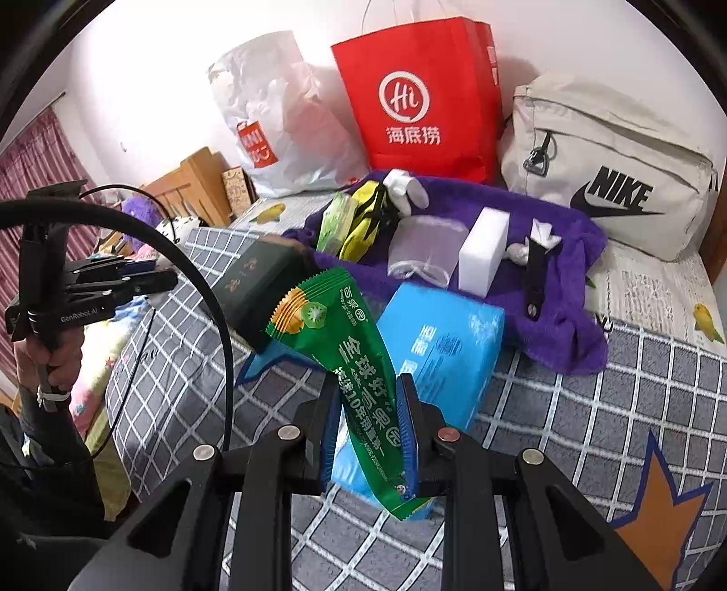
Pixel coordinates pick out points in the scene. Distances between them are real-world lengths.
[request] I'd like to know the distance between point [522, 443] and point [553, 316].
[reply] 0.113 m.
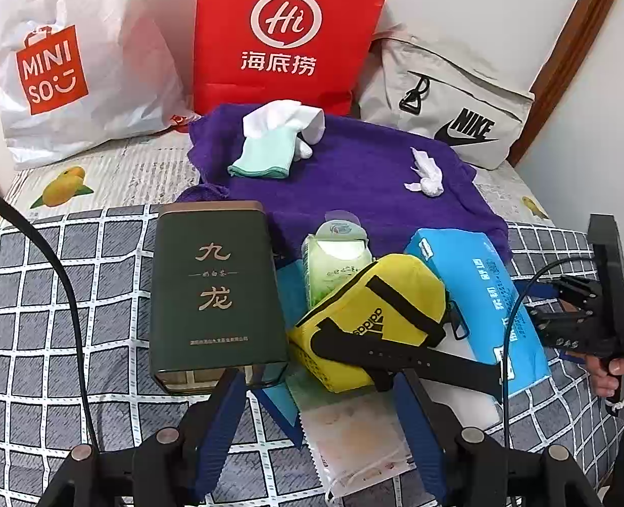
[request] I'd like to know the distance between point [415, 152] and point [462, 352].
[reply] 0.308 m.
